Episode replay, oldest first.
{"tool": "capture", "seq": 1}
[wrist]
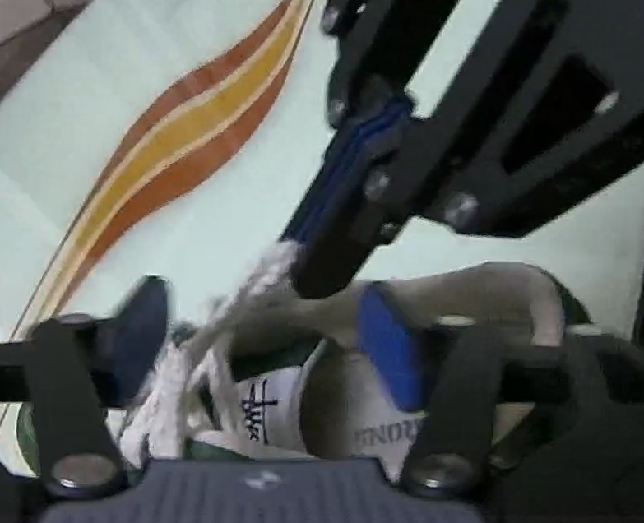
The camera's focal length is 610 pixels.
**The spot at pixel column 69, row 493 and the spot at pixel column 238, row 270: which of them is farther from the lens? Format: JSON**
{"value": "spot at pixel column 238, row 270"}

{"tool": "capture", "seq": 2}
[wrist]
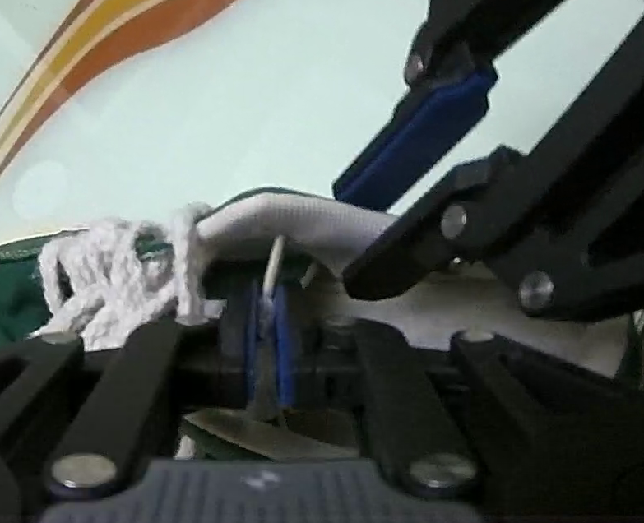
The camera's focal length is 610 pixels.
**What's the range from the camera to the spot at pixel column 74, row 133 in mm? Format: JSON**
{"value_mm": 291}

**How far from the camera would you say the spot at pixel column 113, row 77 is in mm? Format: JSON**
{"value_mm": 302}

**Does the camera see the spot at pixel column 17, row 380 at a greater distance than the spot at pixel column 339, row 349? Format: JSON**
{"value": false}

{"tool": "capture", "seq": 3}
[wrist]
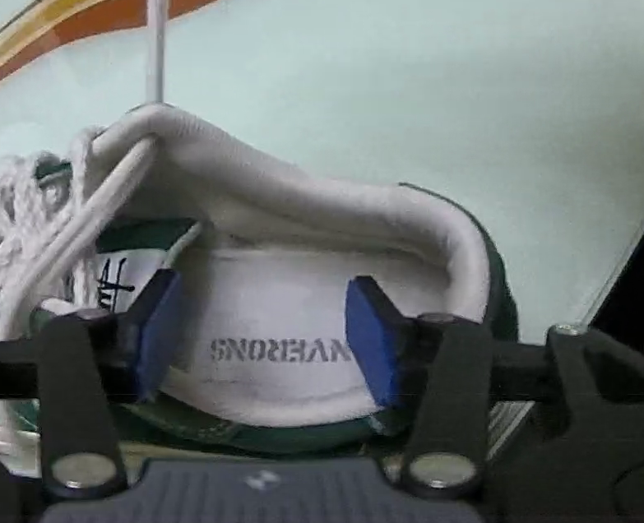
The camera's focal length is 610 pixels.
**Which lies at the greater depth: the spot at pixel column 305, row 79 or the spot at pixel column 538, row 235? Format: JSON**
{"value": "spot at pixel column 305, row 79"}

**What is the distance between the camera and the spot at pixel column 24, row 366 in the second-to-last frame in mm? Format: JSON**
{"value_mm": 81}

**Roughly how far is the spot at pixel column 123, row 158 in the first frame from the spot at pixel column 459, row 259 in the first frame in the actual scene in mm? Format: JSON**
{"value_mm": 265}

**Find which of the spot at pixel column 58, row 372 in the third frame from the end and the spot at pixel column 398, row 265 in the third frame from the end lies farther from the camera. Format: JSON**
{"value": "spot at pixel column 398, row 265 in the third frame from the end"}

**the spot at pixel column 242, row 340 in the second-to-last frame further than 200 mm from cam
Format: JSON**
{"value": false}

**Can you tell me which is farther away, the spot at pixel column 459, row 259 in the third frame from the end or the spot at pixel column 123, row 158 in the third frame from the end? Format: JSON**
{"value": "spot at pixel column 123, row 158 in the third frame from the end"}

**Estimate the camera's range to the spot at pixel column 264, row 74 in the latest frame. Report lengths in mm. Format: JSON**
{"value_mm": 280}

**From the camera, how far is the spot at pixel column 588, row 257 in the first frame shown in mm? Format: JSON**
{"value_mm": 244}

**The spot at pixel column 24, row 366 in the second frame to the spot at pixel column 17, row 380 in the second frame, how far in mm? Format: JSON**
{"value_mm": 6}

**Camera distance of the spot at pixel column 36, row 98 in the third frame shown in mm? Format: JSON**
{"value_mm": 287}

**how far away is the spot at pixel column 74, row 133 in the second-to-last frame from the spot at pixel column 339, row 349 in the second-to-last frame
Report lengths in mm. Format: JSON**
{"value_mm": 239}

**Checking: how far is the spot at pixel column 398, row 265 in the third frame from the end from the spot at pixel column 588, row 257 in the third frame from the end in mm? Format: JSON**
{"value_mm": 89}

